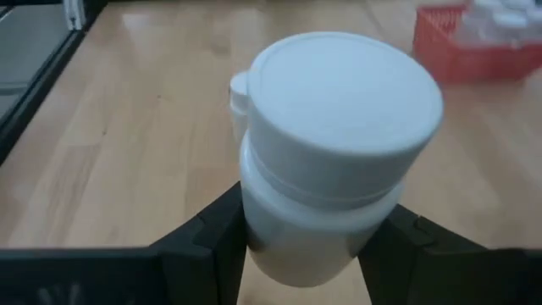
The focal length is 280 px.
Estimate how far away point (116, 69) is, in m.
0.389
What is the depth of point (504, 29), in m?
0.317
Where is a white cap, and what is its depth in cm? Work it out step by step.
Position in the image: (345, 113)
Edges: (249, 119), (440, 119)
Span in pixels = 440 - 249 = 191 px
Actual span: about 3.6 cm
Distance from the camera = focal length * actual span / span in pixels = 280 * 3.6 / 191 = 5.3 cm
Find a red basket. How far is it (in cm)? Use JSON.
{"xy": [456, 63], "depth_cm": 33.1}
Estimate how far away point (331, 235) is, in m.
0.065
